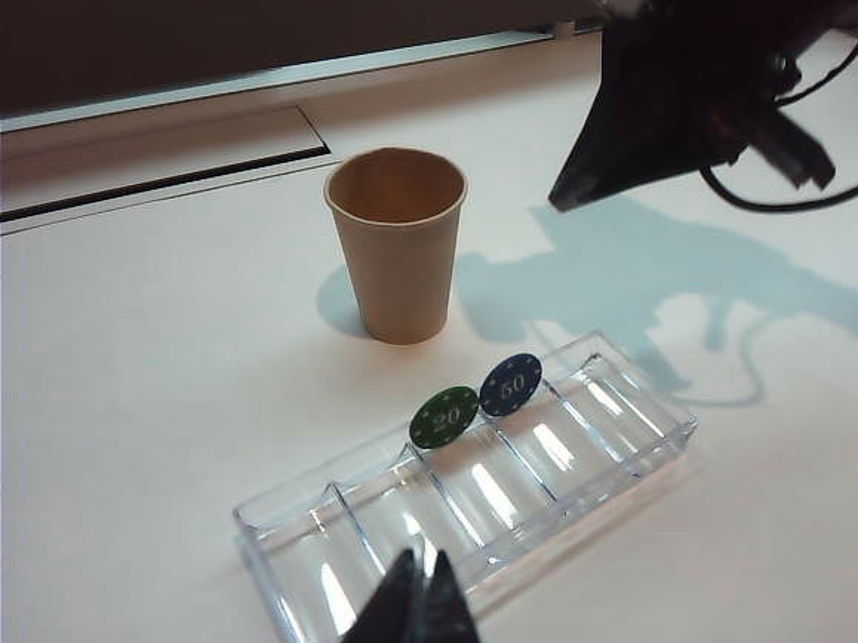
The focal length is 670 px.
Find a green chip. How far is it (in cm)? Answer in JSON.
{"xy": [449, 411], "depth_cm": 31.8}
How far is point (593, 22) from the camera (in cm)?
77.1
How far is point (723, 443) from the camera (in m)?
0.34
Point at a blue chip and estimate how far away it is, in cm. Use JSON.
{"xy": [509, 387], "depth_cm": 33.6}
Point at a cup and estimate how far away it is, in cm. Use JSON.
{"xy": [393, 199], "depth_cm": 38.7}
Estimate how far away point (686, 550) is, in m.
0.30
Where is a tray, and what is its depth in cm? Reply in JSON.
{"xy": [495, 495], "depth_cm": 31.2}
